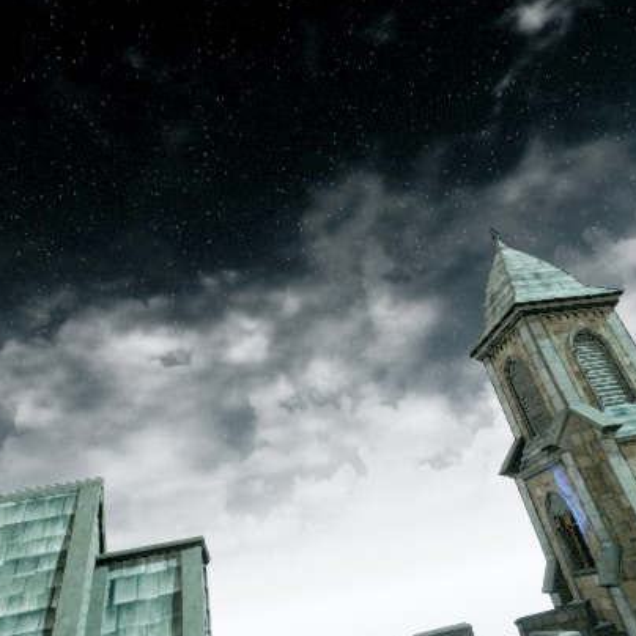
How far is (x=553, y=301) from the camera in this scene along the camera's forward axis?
24.5 m

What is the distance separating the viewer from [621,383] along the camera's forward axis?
2327cm

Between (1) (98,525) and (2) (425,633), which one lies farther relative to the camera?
(2) (425,633)

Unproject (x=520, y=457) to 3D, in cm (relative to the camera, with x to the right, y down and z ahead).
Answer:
(962, 646, 2537)

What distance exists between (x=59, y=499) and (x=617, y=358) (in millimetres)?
23744

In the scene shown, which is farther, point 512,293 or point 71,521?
point 512,293

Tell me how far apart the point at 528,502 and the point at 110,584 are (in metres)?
18.0

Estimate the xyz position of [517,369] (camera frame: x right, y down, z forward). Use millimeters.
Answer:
(9764, 2352, 25608)

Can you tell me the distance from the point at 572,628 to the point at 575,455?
601 cm

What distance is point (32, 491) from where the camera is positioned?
18377 mm

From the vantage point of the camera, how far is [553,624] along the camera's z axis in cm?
2025

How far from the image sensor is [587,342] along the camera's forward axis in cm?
2403

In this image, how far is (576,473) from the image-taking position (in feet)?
69.5

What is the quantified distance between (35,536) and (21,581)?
1.41 m

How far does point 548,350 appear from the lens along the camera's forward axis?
23515 millimetres

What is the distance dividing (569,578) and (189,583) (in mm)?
15663

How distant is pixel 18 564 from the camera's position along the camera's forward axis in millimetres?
16628

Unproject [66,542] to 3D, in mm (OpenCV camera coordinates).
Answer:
(-8246, 7216, 17246)

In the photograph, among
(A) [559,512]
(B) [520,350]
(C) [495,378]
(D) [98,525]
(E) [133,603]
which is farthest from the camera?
(C) [495,378]

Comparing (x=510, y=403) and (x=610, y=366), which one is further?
(x=510, y=403)

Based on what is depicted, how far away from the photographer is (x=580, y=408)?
21.9m

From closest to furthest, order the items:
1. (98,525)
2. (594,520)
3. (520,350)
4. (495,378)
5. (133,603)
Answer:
(133,603)
(98,525)
(594,520)
(520,350)
(495,378)

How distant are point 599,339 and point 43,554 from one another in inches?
943
